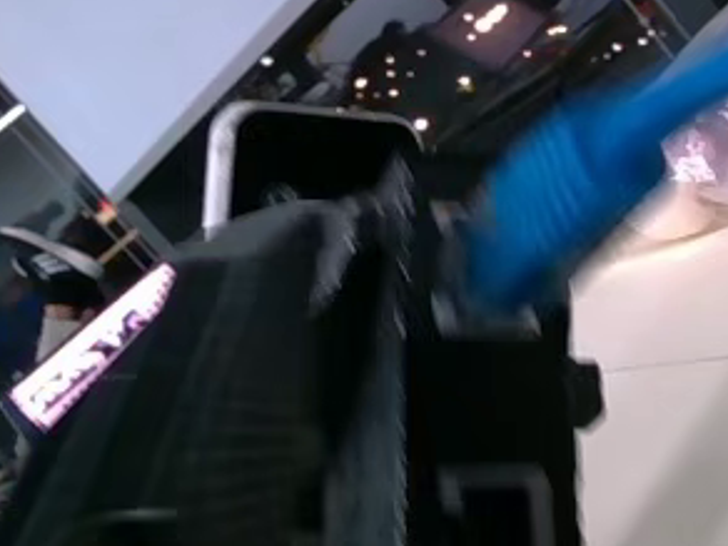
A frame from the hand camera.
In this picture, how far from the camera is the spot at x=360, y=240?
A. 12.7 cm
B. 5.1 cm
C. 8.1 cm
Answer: A
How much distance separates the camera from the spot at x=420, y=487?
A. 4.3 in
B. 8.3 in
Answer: A
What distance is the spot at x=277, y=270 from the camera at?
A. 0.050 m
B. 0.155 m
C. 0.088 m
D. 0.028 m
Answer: C
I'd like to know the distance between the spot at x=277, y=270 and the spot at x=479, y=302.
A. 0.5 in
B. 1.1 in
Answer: B
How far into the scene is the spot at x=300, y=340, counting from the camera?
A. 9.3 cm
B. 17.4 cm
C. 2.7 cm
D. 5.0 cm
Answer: A
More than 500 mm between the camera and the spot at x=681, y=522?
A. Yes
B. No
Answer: B
